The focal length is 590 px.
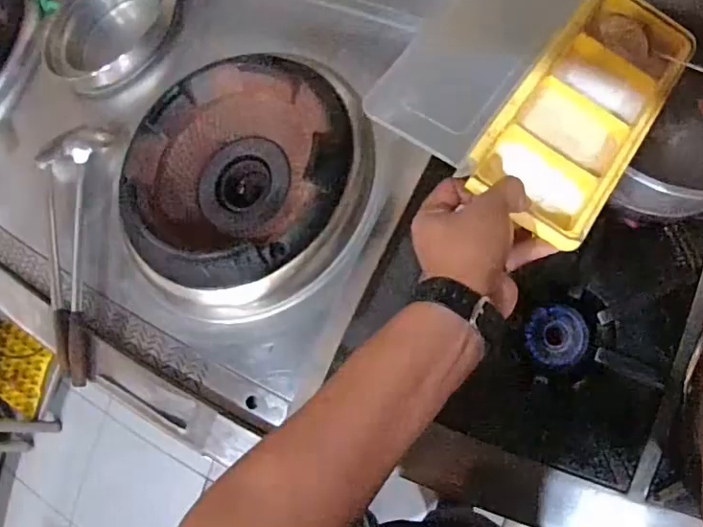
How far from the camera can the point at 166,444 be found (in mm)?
1496

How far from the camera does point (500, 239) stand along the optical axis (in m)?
0.387

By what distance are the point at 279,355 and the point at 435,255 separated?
1.604 feet

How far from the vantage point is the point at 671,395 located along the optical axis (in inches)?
25.17

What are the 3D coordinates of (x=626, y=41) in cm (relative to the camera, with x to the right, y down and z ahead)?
(24.4, -21.2, 47.7)

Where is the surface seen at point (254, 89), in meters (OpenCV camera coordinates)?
(-0.164, -0.277, 0.917)

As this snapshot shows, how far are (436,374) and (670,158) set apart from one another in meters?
0.501

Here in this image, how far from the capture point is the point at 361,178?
869 mm

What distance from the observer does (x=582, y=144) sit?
479 millimetres

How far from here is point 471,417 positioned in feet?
2.212

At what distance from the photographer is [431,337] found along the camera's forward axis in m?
0.365

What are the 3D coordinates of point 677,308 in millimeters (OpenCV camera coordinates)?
(407, 55, 661)

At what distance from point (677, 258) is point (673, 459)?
256 millimetres

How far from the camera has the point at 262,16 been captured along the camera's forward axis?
98.4 cm

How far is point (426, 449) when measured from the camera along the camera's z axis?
67.5 cm
